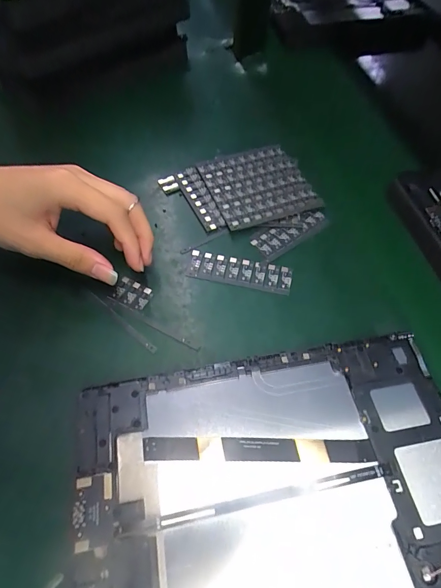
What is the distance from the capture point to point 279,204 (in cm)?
38.2

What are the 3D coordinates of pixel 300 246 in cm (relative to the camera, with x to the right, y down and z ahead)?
(7.8, -4.7, 35.7)

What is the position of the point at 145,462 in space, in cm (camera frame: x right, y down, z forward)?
(-4.7, 10.6, 22.9)

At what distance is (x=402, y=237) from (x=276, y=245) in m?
0.121

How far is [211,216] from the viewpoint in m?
0.378

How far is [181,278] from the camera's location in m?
0.340

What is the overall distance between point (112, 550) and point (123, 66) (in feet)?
2.781

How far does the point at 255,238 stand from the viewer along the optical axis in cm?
36.4

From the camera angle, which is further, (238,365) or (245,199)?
(245,199)

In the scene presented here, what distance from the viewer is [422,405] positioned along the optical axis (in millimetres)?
249

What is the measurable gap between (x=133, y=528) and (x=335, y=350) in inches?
6.82

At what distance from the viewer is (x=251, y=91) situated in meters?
0.674

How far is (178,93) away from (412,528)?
75.7 cm

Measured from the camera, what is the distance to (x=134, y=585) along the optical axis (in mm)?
192

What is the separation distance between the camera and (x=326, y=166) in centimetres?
99.9

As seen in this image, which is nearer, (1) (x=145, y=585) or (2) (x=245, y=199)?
(1) (x=145, y=585)

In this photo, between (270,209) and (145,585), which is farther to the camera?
(270,209)

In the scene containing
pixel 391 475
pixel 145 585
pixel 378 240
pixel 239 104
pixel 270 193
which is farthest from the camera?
pixel 239 104

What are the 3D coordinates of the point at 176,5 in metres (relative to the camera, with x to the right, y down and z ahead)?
(-0.067, -0.438, 0.551)

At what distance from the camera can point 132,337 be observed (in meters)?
0.302

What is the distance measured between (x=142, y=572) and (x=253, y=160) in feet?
1.297

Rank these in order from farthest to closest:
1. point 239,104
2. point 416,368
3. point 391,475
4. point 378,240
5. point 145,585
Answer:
point 239,104, point 378,240, point 416,368, point 391,475, point 145,585

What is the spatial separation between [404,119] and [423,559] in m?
1.009
